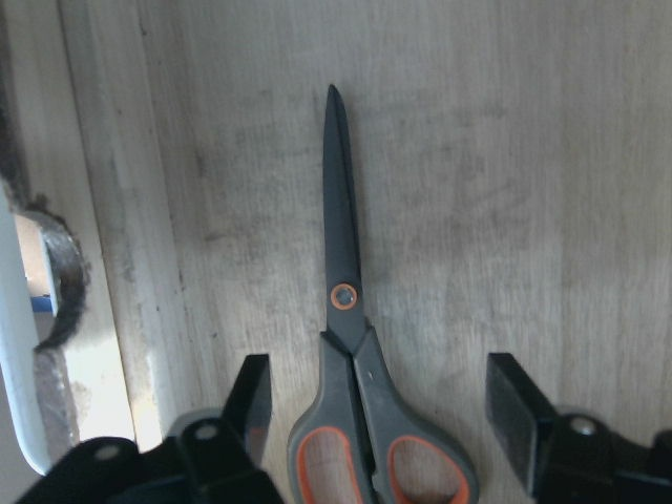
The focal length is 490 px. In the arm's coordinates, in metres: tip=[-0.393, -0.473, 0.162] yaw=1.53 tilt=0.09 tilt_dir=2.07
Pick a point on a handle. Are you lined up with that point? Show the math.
Handle: at (334, 414)
Where the gripper would land: (368, 333)
Error right in the image: about -0.014 m
Error up in the image: about -0.034 m
Image right, in the arm's axes = (cos(yaw), sin(yaw)) = (cos(1.53), sin(1.53)) = (0.041, 0.999)
Image up, in the arm's axes = (-sin(yaw), cos(yaw)) = (-0.999, 0.041)
Move = error right * image right + error up * image up = -0.014 * (0.041, 0.999) + (-0.034) * (-0.999, 0.041) = (0.033, -0.015) m
Goal = tip + move = (-0.393, -0.473) + (0.033, -0.015) = (-0.360, -0.488) m
Length of the move = sqrt(0.033^2 + (-0.015)^2) = 0.036 m
Lined up (within 0.02 m)? 0.036 >= 0.02, so no
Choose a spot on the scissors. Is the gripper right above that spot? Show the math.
Scissors: at (358, 406)
Where the gripper would land: (368, 333)
Error right in the image: about -0.004 m
Error up in the image: about -0.031 m
Image right, in the arm's axes = (cos(yaw), sin(yaw)) = (cos(1.53), sin(1.53)) = (0.041, 0.999)
Image up, in the arm's axes = (-sin(yaw), cos(yaw)) = (-0.999, 0.041)
Move = error right * image right + error up * image up = -0.004 * (0.041, 0.999) + (-0.031) * (-0.999, 0.041) = (0.031, -0.005) m
Goal = tip + move = (-0.393, -0.473) + (0.031, -0.005) = (-0.362, -0.478) m
Length of the move = sqrt(0.031^2 + (-0.005)^2) = 0.031 m
Lined up (within 0.02 m)? 0.031 >= 0.02, so no
